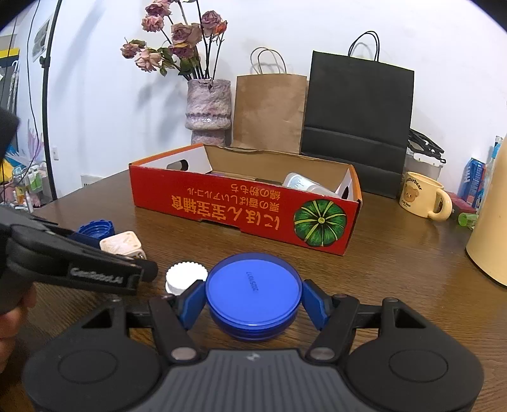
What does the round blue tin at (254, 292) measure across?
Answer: 5.6 cm.
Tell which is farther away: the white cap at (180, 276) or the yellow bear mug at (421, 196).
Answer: The yellow bear mug.
